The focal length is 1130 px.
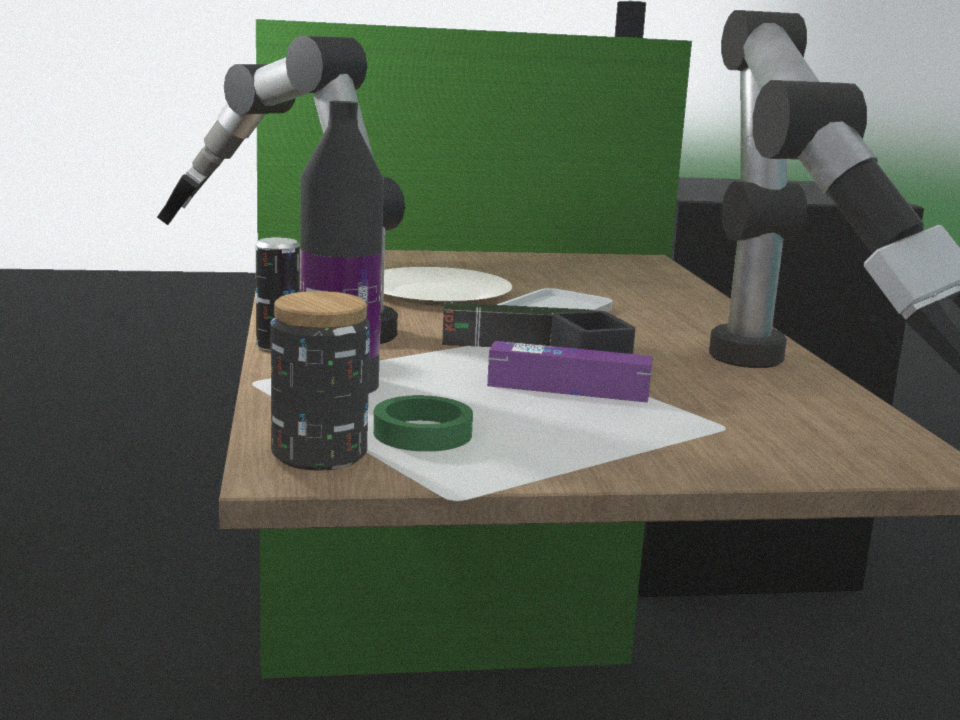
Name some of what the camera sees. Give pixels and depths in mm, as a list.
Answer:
- box [497, 324]: 1434 mm

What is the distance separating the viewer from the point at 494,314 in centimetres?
143.0

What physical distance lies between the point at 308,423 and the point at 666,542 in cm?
172.8

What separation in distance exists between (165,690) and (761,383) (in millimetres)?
1396

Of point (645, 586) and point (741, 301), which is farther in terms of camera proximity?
point (645, 586)

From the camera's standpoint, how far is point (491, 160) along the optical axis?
200.0 cm

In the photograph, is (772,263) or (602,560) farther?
(602,560)

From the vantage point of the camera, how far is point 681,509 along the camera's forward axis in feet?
3.358

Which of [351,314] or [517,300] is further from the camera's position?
[517,300]

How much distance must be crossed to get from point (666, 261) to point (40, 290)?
3886 mm

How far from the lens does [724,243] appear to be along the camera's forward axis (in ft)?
7.875

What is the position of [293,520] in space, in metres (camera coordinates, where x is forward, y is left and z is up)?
(0.971, 0.161, -0.138)

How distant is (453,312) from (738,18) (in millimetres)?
500

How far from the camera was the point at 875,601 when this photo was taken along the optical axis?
2.664 meters

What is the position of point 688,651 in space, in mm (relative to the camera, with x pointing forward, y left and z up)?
(2407, -446, -623)

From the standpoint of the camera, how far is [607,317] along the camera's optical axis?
1.368 meters

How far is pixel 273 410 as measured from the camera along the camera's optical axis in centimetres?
102.6

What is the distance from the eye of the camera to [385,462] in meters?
1.051
